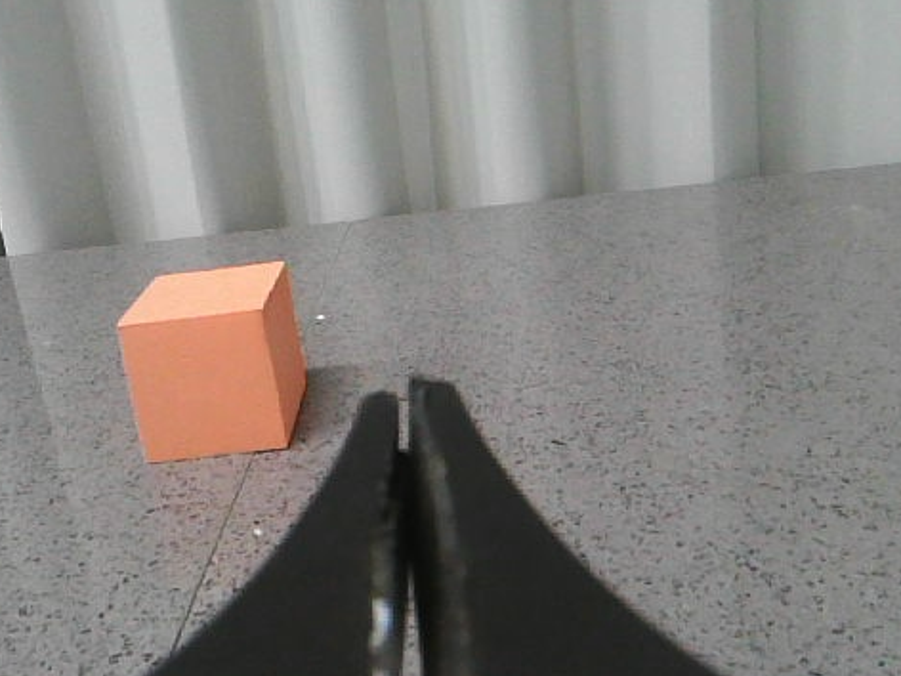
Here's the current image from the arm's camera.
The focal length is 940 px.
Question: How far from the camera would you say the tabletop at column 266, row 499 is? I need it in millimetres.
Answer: 354 millimetres

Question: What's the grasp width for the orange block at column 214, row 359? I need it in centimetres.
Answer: 8.0 centimetres

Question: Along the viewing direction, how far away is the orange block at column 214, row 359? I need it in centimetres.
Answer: 38.2 centimetres

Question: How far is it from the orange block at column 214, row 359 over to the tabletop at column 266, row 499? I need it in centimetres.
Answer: 6.1 centimetres

